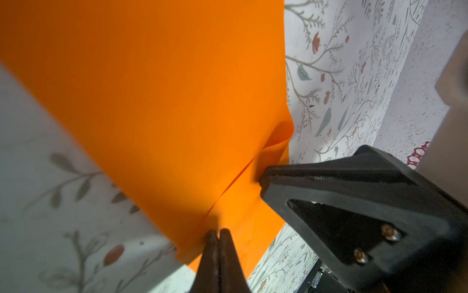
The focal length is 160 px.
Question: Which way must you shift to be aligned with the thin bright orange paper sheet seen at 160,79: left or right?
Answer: left

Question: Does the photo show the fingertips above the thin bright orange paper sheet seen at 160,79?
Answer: no

